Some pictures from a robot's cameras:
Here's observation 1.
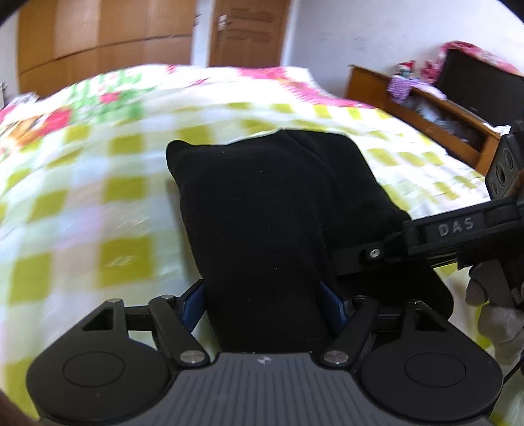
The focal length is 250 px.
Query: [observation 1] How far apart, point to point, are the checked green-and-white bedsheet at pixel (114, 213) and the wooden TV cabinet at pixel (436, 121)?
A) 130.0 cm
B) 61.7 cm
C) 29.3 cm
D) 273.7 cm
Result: A
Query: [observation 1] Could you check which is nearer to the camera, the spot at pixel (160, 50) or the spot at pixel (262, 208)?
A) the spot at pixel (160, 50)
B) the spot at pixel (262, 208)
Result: B
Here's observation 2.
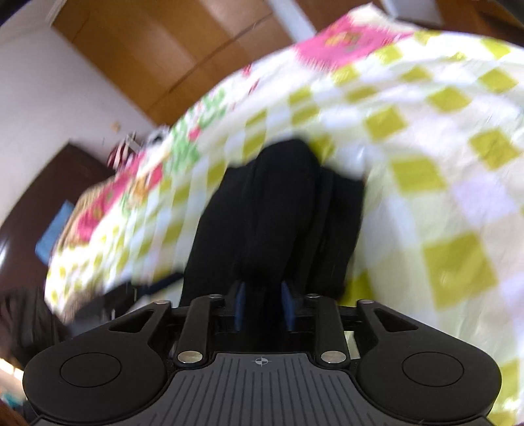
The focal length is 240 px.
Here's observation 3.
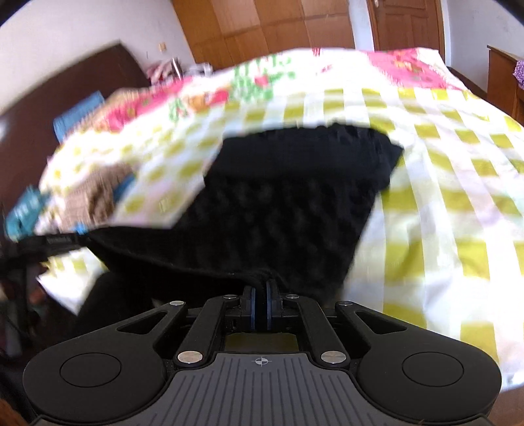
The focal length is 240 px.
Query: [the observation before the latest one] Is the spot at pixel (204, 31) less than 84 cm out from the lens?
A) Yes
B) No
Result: B
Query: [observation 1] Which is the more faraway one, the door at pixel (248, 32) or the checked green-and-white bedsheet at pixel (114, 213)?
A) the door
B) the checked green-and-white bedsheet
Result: A
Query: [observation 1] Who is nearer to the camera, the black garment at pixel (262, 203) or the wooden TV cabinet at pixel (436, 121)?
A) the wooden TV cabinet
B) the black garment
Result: B
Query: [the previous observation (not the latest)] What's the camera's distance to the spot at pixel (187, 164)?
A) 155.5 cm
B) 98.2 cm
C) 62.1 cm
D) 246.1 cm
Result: C
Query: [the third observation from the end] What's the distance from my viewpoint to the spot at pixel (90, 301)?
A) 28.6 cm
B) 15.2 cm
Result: B
